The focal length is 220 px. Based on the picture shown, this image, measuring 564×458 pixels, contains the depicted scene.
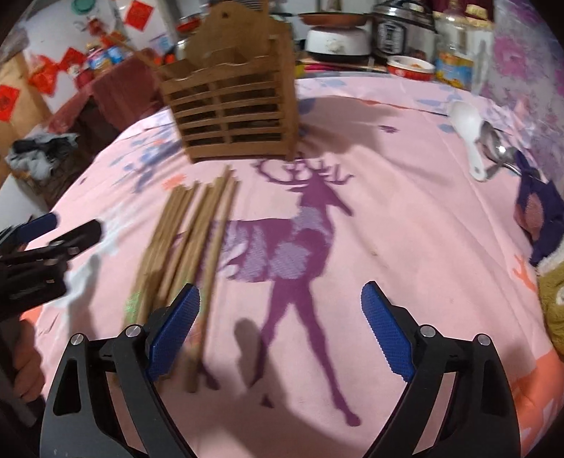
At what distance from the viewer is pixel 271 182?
0.214m

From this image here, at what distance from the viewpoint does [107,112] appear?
105.9 centimetres

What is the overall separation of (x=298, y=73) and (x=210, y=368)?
620 mm

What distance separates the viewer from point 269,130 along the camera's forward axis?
216 millimetres

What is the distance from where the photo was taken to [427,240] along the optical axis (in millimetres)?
139

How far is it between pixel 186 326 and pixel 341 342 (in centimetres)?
8.4

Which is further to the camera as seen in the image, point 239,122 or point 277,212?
point 239,122

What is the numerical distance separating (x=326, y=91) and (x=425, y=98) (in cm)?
20.1

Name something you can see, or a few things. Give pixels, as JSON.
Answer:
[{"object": "red bowl", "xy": [410, 66]}]

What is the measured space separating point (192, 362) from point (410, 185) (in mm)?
213

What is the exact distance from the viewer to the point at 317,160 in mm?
224

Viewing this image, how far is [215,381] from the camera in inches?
4.23

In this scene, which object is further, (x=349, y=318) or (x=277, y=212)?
(x=277, y=212)

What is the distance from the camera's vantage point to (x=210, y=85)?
0.186m

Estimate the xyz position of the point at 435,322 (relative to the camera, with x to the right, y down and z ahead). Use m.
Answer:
(0.095, 0.059, 0.105)

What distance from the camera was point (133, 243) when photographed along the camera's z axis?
0.189m

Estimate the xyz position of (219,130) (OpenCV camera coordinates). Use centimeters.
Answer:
(-7.1, -11.2, 22.9)

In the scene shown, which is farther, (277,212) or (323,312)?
(277,212)
